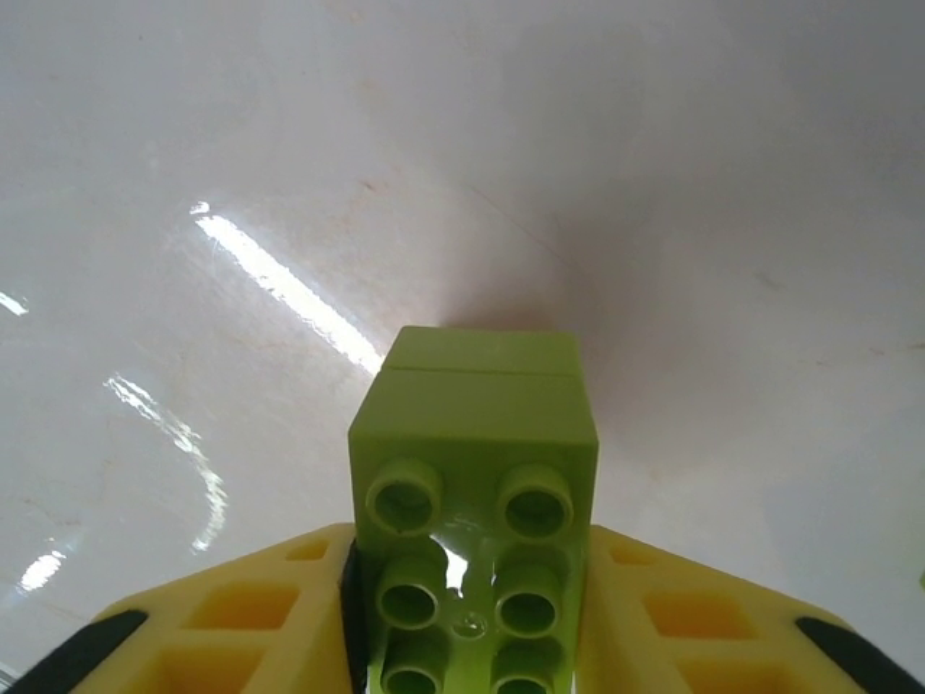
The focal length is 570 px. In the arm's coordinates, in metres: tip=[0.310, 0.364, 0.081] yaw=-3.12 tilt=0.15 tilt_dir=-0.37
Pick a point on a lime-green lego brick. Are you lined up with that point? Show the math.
Lime-green lego brick: pixel (422, 347)
Going straight down, the gripper lands at: (468, 550)
Gap right in the picture ≈ -0.010 m
Gap up in the picture ≈ 0.028 m
Picture right, in the arm's axes = (cos(yaw), sin(yaw)) = (cos(-3.12), sin(-3.12)) = (-1.000, -0.022)
Picture up, in the arm's axes = (-sin(yaw), cos(yaw)) = (0.022, -1.000)
Move = gap right × picture right + gap up × picture up = -0.010 × (-1.000, -0.022) + 0.028 × (0.022, -1.000) = (0.011, -0.028) m
Goal = tip + move = (0.310, 0.364) + (0.011, -0.028) = (0.321, 0.336) m
Length of the move = √(0.011² + (-0.028)²) = 0.030 m
Lined up (within 0.02 m)? 0.030 ≥ 0.02, so no
